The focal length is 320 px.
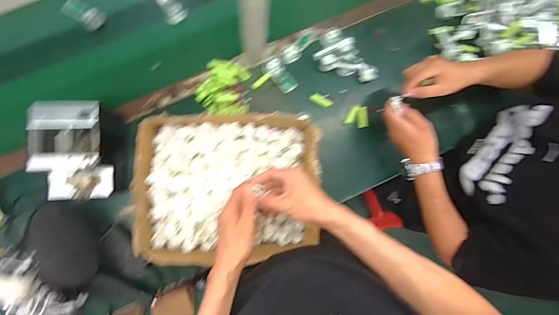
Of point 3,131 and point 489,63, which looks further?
point 3,131

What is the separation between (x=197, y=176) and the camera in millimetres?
693

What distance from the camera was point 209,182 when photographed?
2.272 ft

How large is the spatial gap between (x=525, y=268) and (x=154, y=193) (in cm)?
74.5

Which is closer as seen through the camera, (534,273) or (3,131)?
(534,273)

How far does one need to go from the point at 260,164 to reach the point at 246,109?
0.142 metres

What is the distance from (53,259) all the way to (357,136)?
0.723 meters

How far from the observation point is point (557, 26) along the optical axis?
78.6 centimetres

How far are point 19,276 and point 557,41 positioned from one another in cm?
133.1

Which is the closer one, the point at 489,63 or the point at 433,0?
the point at 489,63

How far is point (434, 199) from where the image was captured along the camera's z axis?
69.7 cm

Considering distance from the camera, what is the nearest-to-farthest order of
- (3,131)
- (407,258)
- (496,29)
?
1. (407,258)
2. (496,29)
3. (3,131)

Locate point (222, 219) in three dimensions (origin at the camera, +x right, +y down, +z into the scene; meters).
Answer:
(-0.094, 0.101, 0.527)

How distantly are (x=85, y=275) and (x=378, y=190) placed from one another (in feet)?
2.677

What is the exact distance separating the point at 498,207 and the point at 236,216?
54.3cm

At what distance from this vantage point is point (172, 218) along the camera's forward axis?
2.257 feet

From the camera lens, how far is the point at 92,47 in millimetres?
891

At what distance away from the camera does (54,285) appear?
2.165ft

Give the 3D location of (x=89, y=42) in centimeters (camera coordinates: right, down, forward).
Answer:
(-51.6, -31.2, 87.5)

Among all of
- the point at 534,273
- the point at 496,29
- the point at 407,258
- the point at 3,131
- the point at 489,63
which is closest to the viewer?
the point at 407,258

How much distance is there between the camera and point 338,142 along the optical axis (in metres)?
0.823

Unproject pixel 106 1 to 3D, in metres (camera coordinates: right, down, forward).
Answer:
(-0.445, -0.400, 0.827)

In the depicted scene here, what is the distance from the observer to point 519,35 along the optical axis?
0.803 meters
